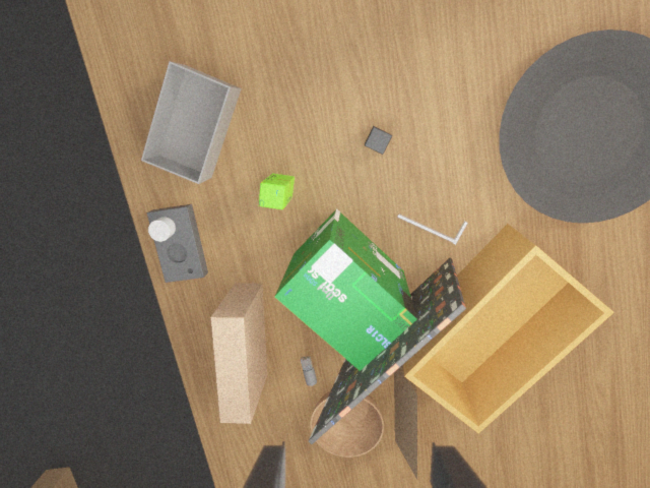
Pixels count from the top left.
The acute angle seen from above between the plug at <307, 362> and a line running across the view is 77 degrees.
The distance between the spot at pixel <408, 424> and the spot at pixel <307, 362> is 14cm.
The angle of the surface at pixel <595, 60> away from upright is 69 degrees.
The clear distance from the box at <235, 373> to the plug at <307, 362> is 4cm.
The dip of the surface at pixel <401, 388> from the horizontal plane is 73 degrees.
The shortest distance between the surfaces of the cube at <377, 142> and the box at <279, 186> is 8cm.
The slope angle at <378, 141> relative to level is 0 degrees.
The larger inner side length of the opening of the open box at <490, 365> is 17cm.
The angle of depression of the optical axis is 73 degrees.
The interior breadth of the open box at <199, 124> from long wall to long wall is 6cm.
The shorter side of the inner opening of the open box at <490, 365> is 9cm.
